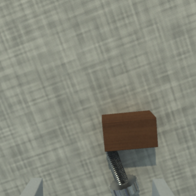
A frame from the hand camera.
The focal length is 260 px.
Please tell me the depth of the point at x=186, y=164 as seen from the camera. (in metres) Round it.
From the lens, the point at x=186, y=164 is about 0.28 metres away.
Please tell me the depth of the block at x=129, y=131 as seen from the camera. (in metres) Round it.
From the lens, the block at x=129, y=131 is about 0.24 metres away.
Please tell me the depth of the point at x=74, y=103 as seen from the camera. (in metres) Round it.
From the lens, the point at x=74, y=103 is about 0.27 metres away.
